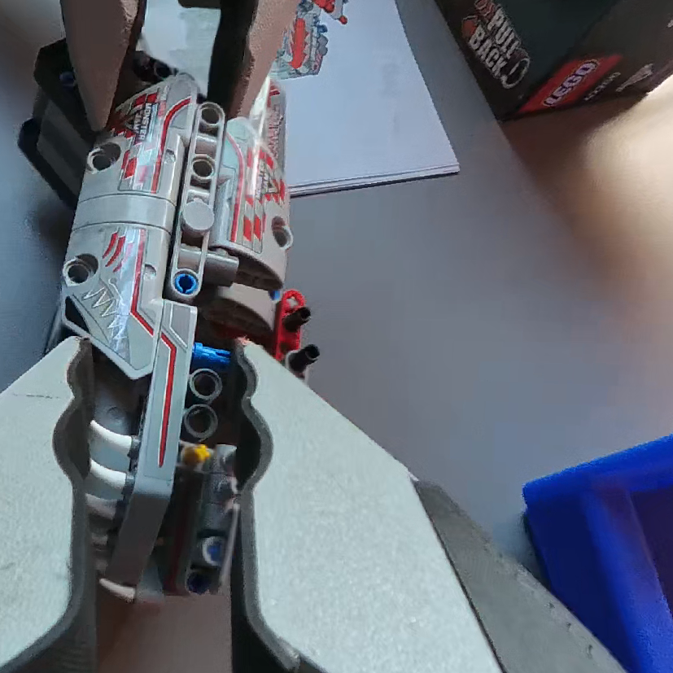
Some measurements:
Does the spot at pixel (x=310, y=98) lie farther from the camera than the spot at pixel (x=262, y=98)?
Yes

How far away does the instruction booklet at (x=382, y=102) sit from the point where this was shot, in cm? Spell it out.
Thirty-one centimetres

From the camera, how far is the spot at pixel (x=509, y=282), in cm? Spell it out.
Thirty centimetres

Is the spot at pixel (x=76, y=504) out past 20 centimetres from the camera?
No

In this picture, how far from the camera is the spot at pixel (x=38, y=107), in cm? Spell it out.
Eighteen centimetres

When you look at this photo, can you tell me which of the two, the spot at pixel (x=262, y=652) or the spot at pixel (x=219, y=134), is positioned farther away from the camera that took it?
The spot at pixel (x=219, y=134)

